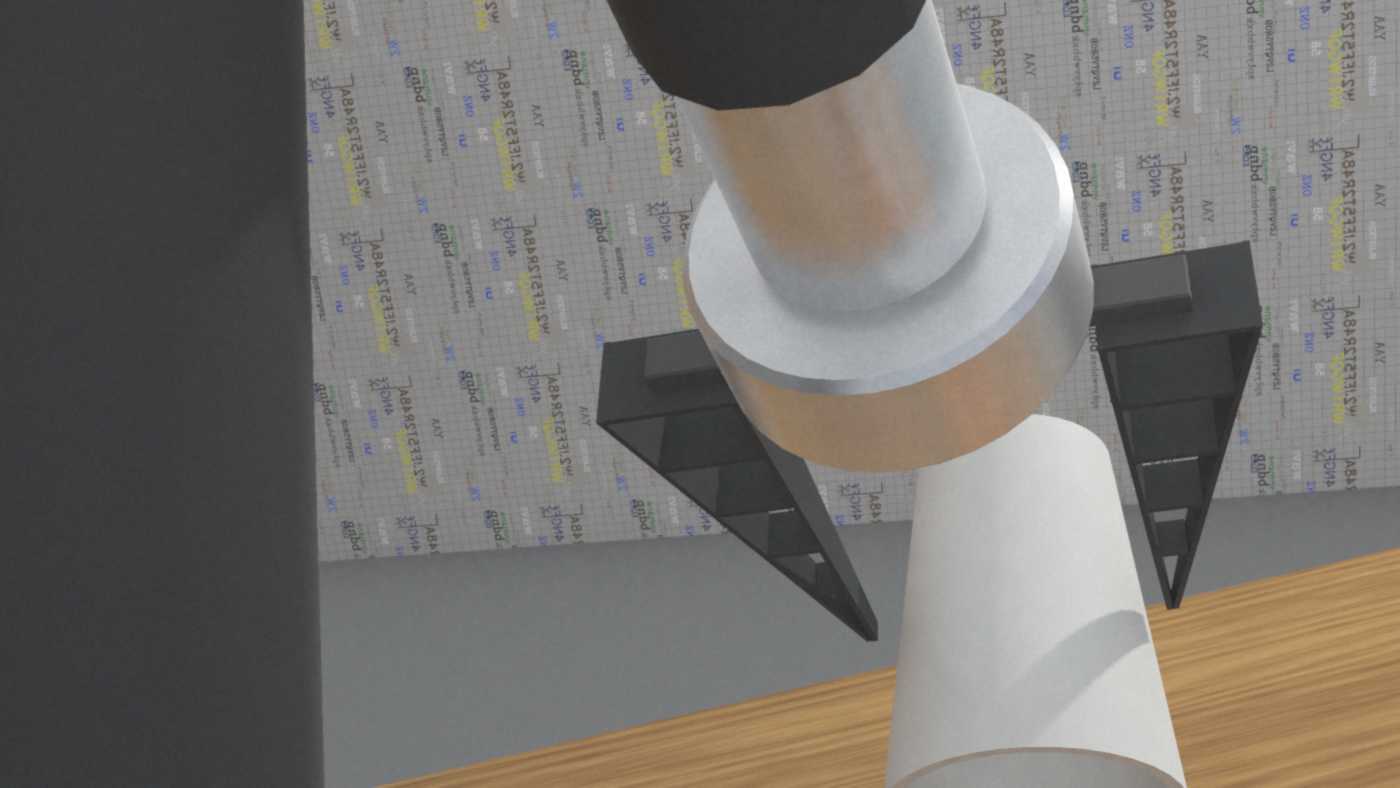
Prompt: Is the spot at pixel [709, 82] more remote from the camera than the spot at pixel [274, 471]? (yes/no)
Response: yes

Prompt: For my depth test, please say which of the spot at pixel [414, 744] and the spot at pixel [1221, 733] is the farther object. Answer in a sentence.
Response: The spot at pixel [414, 744] is the more distant one.

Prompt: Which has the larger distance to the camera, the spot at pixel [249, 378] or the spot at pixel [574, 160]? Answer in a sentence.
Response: I'd go with the spot at pixel [574, 160].

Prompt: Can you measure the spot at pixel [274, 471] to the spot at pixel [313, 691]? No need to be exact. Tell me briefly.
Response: About 3 centimeters, straight-line.

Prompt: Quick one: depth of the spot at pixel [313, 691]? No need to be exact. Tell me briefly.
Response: Maybe 24 centimeters.

